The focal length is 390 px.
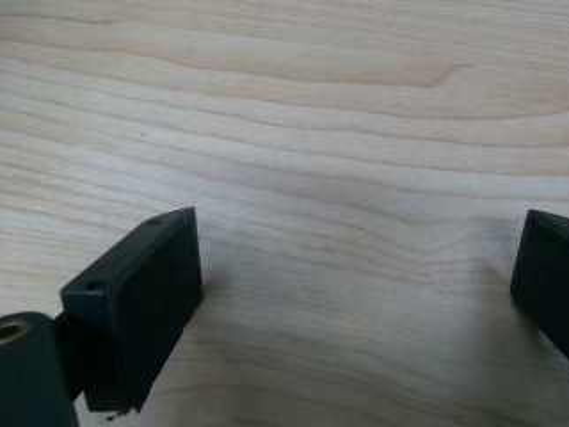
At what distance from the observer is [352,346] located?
93 millimetres

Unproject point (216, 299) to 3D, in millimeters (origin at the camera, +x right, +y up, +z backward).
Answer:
(-17, -22, -102)

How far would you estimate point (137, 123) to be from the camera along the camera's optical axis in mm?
132

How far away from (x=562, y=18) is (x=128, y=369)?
0.18 meters

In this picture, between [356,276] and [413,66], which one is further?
[413,66]

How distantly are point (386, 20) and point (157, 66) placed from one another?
0.09 metres

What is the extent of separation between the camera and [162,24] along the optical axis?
6.09 inches

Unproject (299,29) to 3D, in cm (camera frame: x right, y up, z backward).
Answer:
(0.6, 7.1, -14.8)

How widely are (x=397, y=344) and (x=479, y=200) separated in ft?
0.16

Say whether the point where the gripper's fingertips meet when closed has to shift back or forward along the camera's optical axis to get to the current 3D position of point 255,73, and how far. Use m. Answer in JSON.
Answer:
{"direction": "forward", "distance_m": 0.027}

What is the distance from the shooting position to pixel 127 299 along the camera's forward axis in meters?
0.06

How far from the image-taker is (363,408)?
3.42 inches

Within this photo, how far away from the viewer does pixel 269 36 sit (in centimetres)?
14.7

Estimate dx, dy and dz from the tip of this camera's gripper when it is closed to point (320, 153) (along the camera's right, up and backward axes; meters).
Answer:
(-0.007, 0.025, -0.009)

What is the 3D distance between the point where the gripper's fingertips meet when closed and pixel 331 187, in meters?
0.01

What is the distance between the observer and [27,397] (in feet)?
0.16

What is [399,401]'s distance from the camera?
3.42 inches

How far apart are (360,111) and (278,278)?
63 millimetres

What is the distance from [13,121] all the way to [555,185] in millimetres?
175

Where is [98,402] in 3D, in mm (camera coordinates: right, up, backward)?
(-30, -31, -65)

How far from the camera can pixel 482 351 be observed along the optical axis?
9.0cm

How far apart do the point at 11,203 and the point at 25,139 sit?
0.079ft

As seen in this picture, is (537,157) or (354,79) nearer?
(537,157)

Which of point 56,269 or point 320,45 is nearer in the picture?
point 56,269

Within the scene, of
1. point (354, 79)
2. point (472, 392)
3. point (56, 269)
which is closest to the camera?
point (472, 392)

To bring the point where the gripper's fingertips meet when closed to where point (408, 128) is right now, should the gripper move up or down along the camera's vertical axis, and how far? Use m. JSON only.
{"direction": "up", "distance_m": 0.034}

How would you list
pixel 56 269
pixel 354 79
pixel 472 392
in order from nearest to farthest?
pixel 472 392
pixel 56 269
pixel 354 79
